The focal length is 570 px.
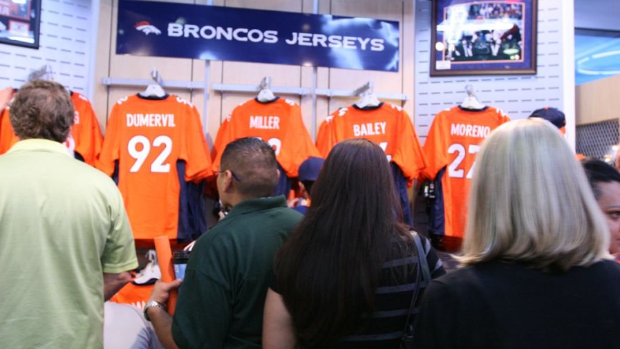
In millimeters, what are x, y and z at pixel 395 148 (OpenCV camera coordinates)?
(725, -217, 4797)

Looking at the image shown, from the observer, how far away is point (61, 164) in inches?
82.5

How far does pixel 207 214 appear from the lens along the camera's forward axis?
4999mm

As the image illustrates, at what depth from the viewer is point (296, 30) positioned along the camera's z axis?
5.25m

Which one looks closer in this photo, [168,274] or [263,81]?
[168,274]

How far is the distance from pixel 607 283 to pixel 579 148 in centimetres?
570

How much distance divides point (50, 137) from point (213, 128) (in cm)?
291

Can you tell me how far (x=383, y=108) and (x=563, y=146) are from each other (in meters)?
3.70

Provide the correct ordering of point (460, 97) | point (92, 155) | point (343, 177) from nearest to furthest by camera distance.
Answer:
1. point (343, 177)
2. point (92, 155)
3. point (460, 97)

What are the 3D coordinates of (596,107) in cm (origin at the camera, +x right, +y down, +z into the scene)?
(305, -71, 603)

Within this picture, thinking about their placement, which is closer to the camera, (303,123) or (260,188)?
(260,188)

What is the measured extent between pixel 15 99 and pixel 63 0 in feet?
10.5

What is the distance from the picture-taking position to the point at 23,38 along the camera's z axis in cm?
469

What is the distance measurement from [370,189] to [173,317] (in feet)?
2.48

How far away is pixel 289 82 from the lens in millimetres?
5247

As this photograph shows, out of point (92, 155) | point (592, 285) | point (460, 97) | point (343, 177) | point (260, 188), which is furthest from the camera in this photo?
point (460, 97)

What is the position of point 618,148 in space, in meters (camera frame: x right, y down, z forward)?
(1.43, -0.12, 2.62)

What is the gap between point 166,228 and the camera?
4.32 meters

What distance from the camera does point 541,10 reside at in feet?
17.4

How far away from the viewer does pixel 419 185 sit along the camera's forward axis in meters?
5.10

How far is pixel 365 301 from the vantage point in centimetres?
162

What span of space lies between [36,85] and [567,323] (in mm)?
1949
